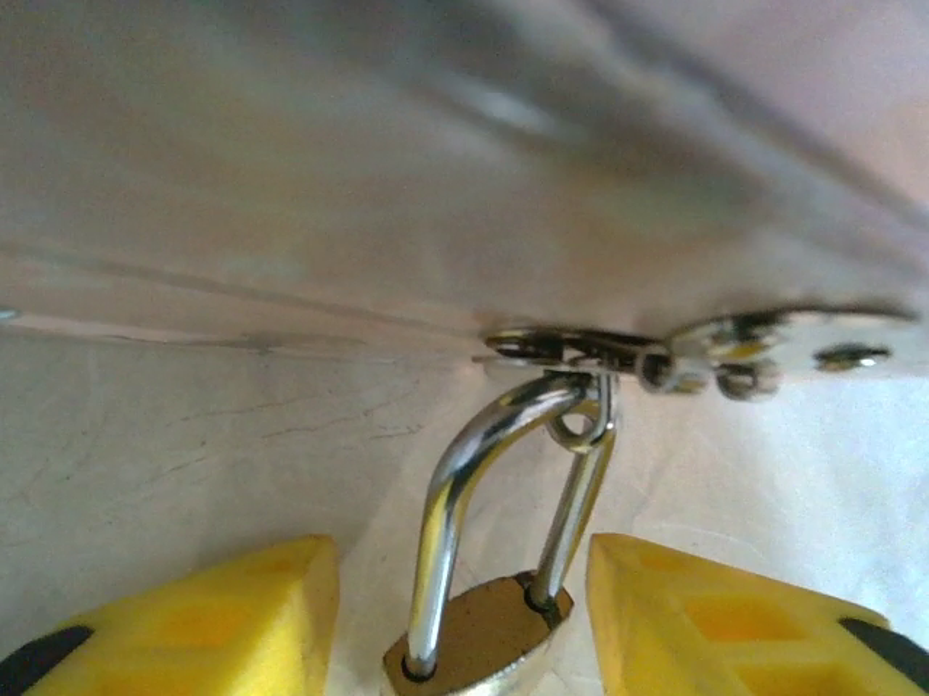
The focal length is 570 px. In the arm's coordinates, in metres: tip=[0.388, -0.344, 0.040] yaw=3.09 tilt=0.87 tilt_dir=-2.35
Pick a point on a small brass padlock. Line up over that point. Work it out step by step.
Small brass padlock: pixel (475, 648)
Spot straight below the gripper: (405, 549)
Offset right in the picture ≈ -0.002 m
Offset up in the picture ≈ -0.011 m
Picture right, in the arm's axes = (cos(yaw), sin(yaw)) = (cos(3.09), sin(3.09)) = (-0.999, 0.052)
Picture up, in the arm's axes = (-sin(yaw), cos(yaw)) = (-0.052, -0.999)
Move = offset right × picture right + offset up × picture up = -0.002 × (-0.999, 0.052) + (-0.011) × (-0.052, -0.999) = (0.003, 0.011) m
Goal = tip + move = (0.388, -0.344) + (0.003, 0.011) = (0.391, -0.333) m
Distance to move = √(0.003² + 0.011²) = 0.011 m
Already lined up (within 0.02 m)? 0.011 < 0.02, so yes
